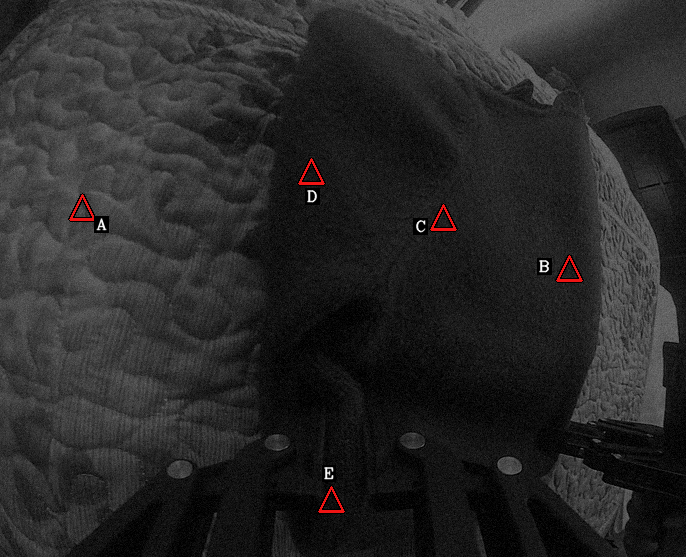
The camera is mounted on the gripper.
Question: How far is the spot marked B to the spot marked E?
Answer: 173 mm

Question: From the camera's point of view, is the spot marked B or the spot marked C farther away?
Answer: the spot marked B

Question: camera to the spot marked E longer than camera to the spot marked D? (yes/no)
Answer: no

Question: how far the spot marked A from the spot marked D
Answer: 96 mm

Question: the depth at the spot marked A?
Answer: 94 mm

